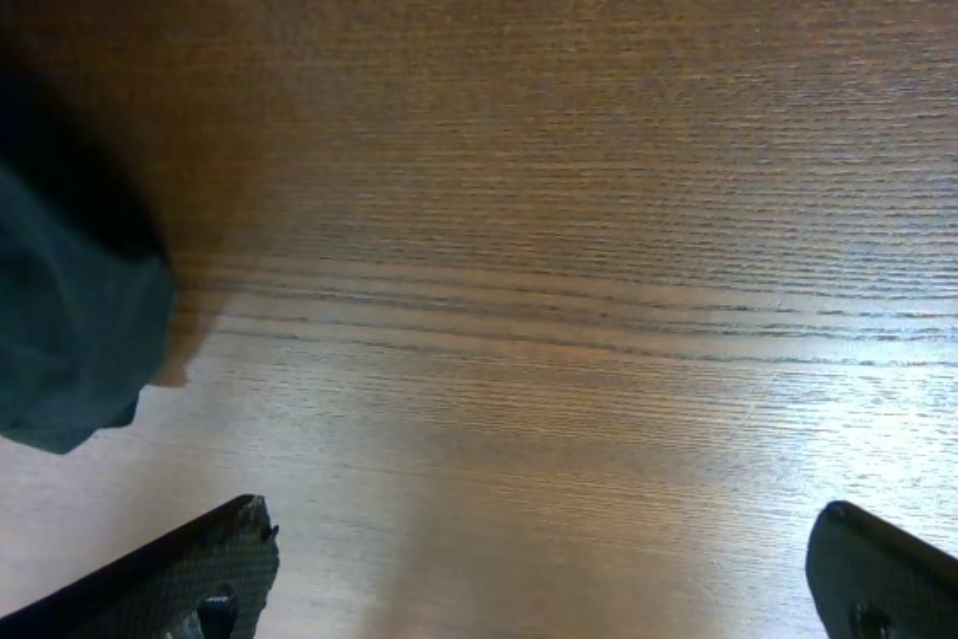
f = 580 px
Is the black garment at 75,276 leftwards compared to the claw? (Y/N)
Y

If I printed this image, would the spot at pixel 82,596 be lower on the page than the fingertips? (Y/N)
Y

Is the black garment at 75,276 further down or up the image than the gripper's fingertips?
up

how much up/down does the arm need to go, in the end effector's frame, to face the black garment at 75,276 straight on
3 mm up

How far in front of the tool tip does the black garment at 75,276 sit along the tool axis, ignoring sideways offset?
about 111 mm

